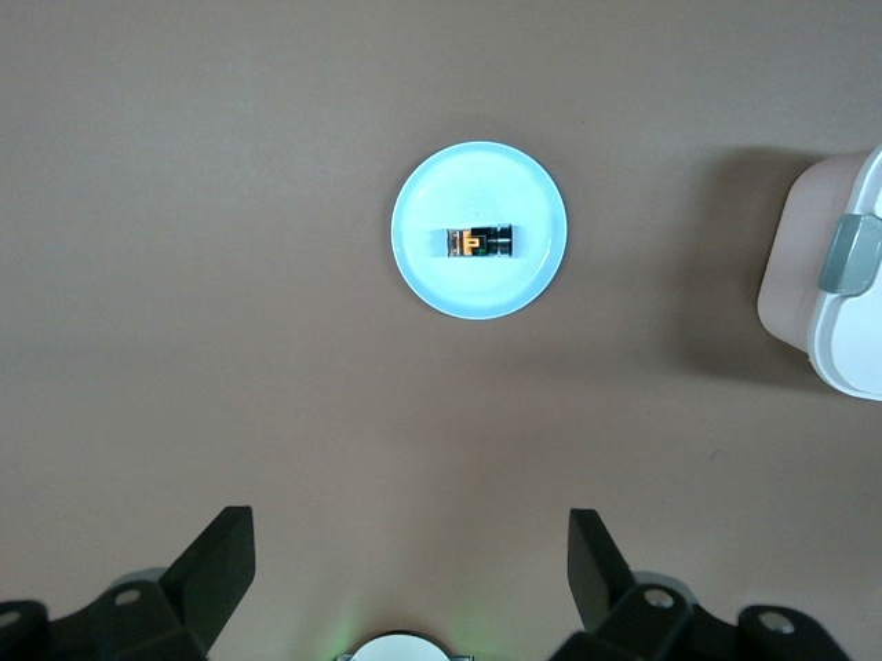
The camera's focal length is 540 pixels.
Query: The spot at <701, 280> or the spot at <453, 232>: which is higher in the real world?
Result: The spot at <453, 232>.
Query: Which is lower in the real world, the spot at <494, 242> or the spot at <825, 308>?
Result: The spot at <494, 242>.
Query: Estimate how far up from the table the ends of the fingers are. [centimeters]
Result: 44.9 cm.
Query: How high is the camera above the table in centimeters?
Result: 59.3 cm.
